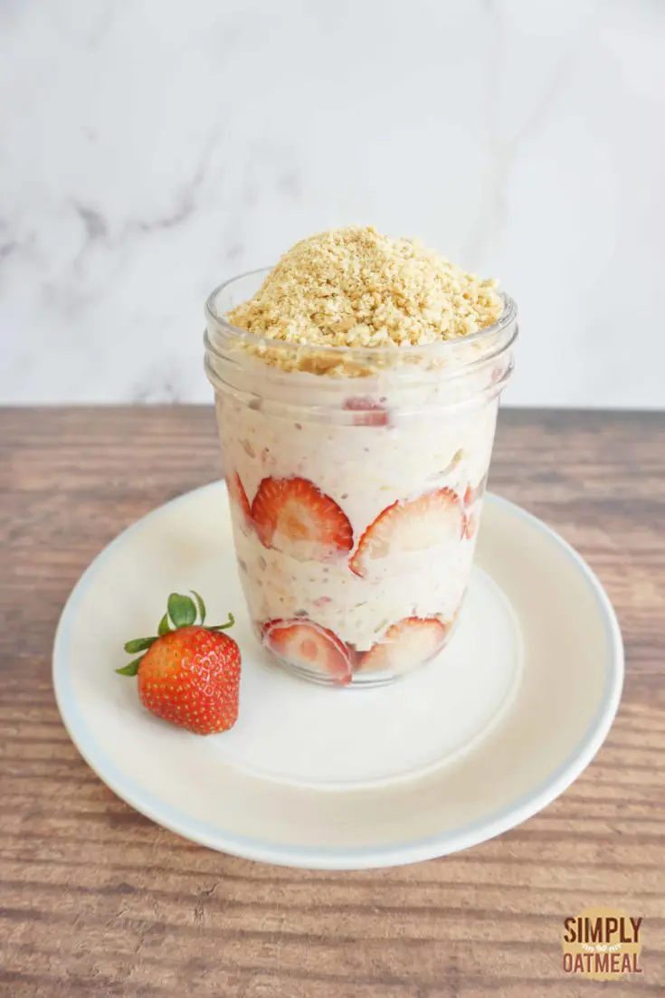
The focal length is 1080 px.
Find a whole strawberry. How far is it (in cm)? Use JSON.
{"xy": [188, 669], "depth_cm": 32.7}
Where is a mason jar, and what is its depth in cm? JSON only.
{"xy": [355, 488], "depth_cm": 31.2}
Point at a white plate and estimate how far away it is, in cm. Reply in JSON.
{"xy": [348, 738], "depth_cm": 33.8}
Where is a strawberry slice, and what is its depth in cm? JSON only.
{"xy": [410, 528], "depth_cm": 32.4}
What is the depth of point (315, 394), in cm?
29.9
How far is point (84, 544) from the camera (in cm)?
45.4
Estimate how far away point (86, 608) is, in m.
0.375
